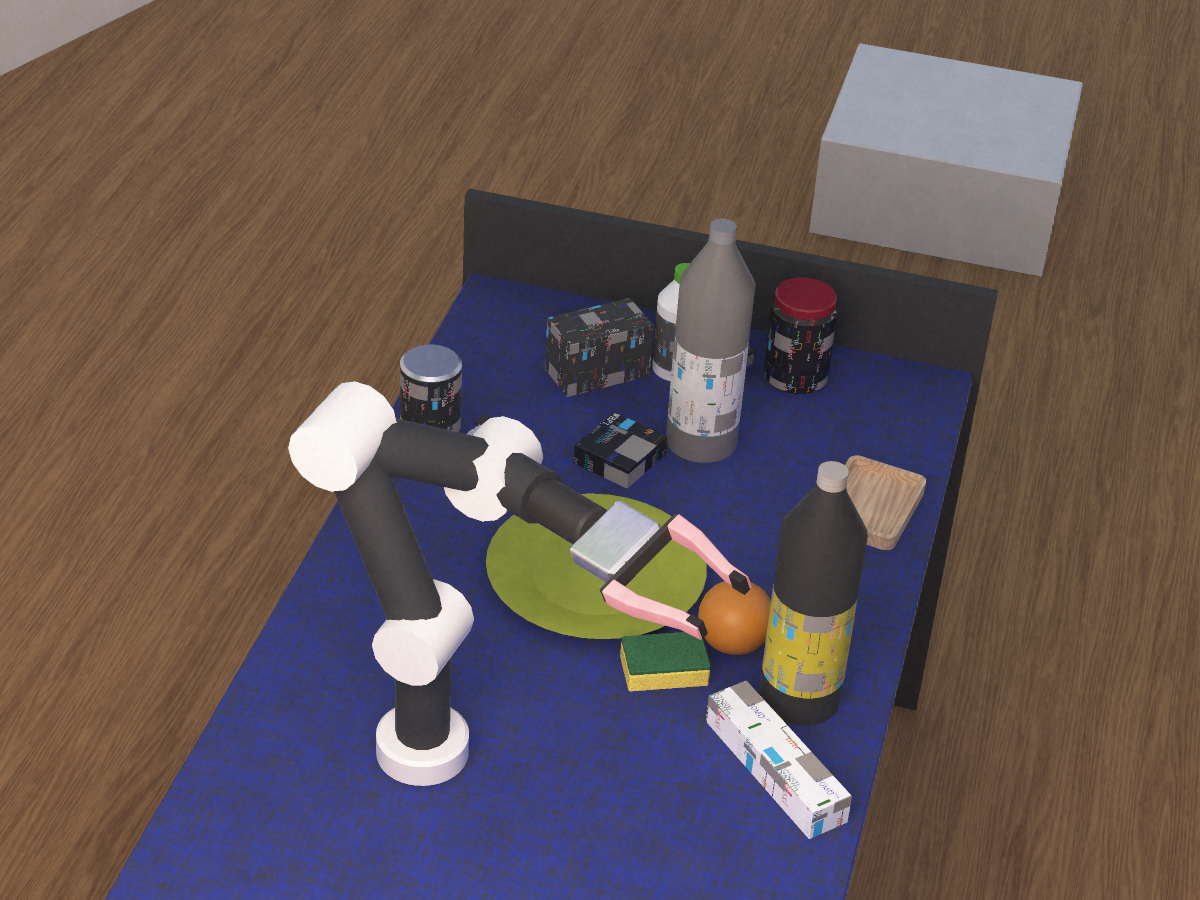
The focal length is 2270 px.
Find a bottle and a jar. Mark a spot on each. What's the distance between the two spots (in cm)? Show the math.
Bottle: pixel (710, 350), depth ≈ 265.1 cm
Jar: pixel (800, 335), depth ≈ 281.1 cm
Gap in the image plane ≈ 12.2 cm
Depth gap = 281.1 - 265.1 = 16.0 cm
Distance = √(gap in the image plane² + depth gap²) = √(12.2² + 16.0²) = 20.1 cm
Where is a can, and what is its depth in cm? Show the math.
Position in the image: (431, 387)
Edges: (400, 389), (461, 389)
Size in the image = 461 - 400 = 61 px
Real size ≈ 7.2 cm
Distance = focal length × real size / size in the image = 2270 × 7.2 / 61 = 267.9 cm
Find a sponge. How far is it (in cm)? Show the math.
Position in the image: (664, 661)
Edges: (622, 664), (707, 657)
Size in the image = √((707 - 622)² + (664 - 657)²) = 85 px
Real size ≈ 9.3 cm
Distance = focal length × real size / size in the image = 2270 × 9.3 / 85 = 248.4 cm
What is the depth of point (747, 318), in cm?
264.7
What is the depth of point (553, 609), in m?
2.520
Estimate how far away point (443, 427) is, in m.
2.722
